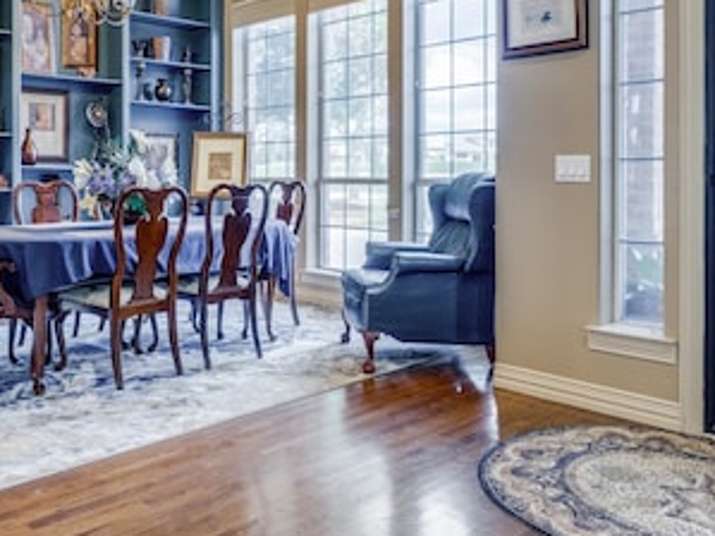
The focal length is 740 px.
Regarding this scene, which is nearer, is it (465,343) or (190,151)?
(465,343)

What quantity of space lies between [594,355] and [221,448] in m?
1.69

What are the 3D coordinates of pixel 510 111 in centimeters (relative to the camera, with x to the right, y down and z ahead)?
(75, -78, 361)

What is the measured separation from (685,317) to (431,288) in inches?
48.4

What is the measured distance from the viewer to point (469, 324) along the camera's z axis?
3.92 metres

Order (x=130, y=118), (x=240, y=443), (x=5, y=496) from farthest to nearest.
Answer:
(x=130, y=118) → (x=240, y=443) → (x=5, y=496)

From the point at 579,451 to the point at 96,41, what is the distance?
5.01 meters

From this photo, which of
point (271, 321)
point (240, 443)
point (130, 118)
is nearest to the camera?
point (240, 443)

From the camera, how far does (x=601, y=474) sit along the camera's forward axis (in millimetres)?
2730

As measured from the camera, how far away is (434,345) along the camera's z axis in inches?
171

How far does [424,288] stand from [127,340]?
1.92m

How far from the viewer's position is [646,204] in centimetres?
331

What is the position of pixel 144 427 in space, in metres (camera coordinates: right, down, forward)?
(-0.89, 0.65, 3.15)

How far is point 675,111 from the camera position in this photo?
3.04 m

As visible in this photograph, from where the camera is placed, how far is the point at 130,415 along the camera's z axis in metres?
3.29

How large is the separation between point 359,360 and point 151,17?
3642 millimetres

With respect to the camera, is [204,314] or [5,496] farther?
[204,314]

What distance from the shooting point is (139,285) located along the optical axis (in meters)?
3.74

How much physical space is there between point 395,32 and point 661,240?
2624 millimetres

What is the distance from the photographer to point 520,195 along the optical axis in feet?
11.9

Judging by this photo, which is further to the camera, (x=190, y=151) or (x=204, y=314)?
(x=190, y=151)

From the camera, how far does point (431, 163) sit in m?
5.17

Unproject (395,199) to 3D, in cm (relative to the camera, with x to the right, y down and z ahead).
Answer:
(26, -50, 525)
